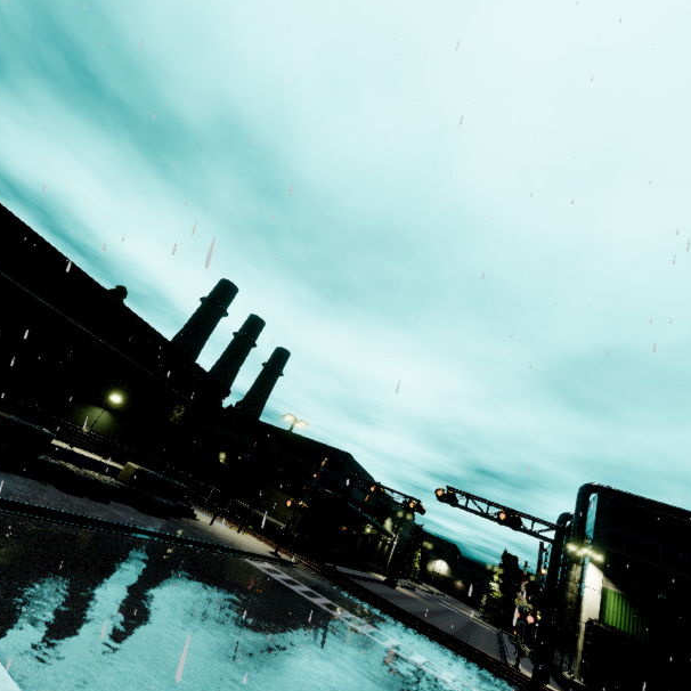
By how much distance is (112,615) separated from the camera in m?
8.05

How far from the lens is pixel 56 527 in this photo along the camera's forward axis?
38.6 ft

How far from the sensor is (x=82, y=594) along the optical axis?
27.3 feet

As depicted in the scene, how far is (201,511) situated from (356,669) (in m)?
24.0

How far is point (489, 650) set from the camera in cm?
3301

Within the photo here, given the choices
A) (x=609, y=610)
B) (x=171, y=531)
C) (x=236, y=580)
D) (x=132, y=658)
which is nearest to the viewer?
(x=132, y=658)

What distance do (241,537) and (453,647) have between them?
16366mm

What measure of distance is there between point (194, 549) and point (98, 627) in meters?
11.4

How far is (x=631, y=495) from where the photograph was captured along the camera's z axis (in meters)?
31.2

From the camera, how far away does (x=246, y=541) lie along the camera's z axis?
2621 cm

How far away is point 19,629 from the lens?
20.2 feet

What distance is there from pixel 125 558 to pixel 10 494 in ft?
14.0

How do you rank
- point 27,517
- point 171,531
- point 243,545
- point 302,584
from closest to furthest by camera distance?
point 27,517 → point 171,531 → point 302,584 → point 243,545

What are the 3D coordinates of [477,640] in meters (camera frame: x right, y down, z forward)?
(13.39, 30.28, 36.24)

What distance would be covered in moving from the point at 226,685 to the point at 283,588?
12165 mm

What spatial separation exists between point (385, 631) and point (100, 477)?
678 inches

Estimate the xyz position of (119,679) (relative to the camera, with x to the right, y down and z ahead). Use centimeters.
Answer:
(-387, 576, 611)

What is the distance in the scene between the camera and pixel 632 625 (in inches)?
1032

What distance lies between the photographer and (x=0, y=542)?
8.97 m

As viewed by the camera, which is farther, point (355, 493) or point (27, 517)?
point (355, 493)

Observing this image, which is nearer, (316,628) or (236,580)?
(316,628)

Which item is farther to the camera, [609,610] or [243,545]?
[609,610]

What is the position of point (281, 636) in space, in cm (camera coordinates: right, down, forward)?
(-209, 954, 1160)
